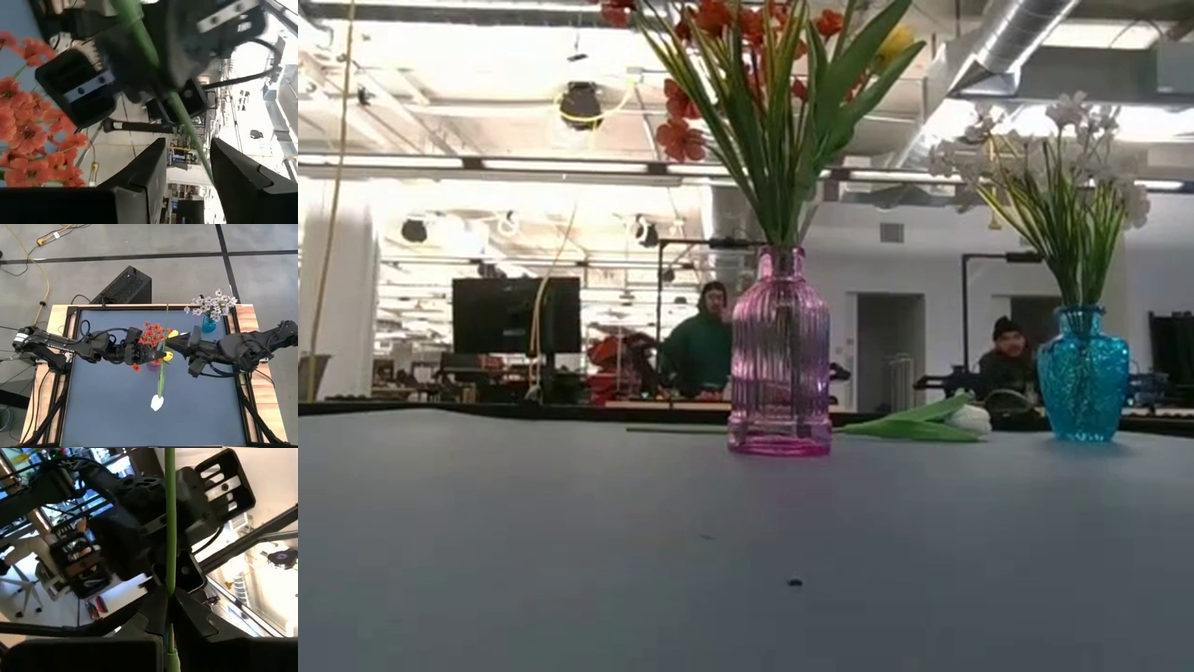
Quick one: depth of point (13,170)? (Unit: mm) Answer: Its depth is about 234 mm.
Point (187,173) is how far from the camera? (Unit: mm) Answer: 4971 mm or so.
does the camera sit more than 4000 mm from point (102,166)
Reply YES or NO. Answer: NO
